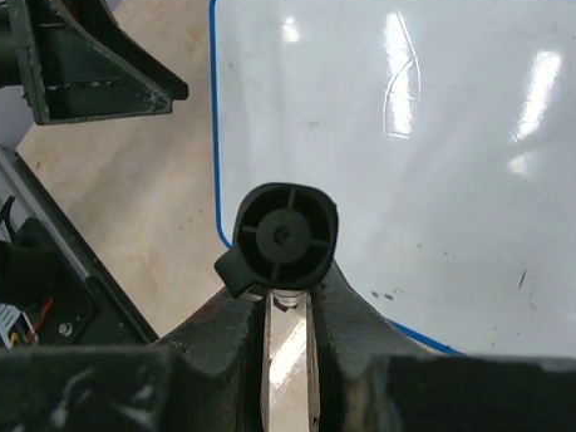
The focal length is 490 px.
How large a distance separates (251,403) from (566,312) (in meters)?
0.210

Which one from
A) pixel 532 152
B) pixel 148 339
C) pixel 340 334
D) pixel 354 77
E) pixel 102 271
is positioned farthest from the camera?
pixel 102 271

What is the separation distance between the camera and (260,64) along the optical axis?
338 mm

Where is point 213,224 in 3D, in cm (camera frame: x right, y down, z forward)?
(-7.0, 0.7, 47.0)

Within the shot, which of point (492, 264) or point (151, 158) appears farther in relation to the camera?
point (151, 158)

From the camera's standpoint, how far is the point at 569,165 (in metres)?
0.216

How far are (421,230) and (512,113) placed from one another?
85 mm

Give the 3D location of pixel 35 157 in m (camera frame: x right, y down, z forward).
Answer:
(-0.346, -0.081, 0.681)

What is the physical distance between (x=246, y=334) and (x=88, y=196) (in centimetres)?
55.3

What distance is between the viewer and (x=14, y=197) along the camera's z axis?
65.9 cm

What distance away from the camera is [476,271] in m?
0.266

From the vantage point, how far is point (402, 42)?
25.7 centimetres

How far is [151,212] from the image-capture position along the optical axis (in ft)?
1.708

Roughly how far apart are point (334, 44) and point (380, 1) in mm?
40

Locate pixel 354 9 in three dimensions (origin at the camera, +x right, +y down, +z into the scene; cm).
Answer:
(3.8, -11.7, 27.1)

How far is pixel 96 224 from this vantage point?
563 mm

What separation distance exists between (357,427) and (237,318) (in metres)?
0.046

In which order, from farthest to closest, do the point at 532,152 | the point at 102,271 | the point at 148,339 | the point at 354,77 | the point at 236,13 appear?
1. the point at 102,271
2. the point at 148,339
3. the point at 236,13
4. the point at 354,77
5. the point at 532,152

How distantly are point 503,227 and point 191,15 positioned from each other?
0.497 m

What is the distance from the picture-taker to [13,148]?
0.775m

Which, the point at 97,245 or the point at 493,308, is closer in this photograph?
the point at 493,308

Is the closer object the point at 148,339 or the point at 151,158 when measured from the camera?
the point at 148,339

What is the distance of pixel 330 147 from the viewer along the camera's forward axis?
315 mm
